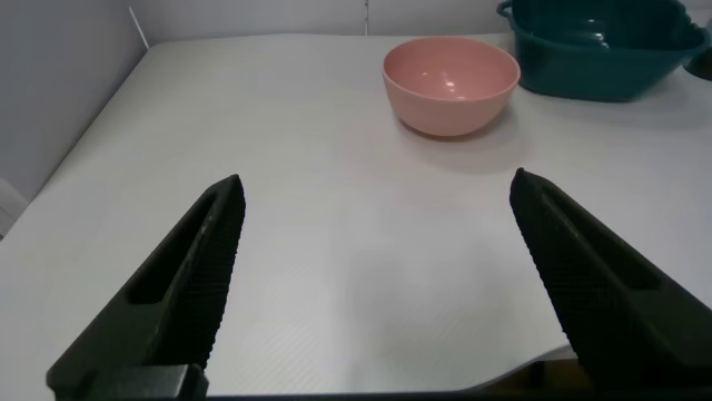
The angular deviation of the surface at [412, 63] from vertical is 21°.
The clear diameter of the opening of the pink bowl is 142 millimeters.
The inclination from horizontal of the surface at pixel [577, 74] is 69°.
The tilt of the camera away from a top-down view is 43°.
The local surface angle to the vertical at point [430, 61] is 20°.
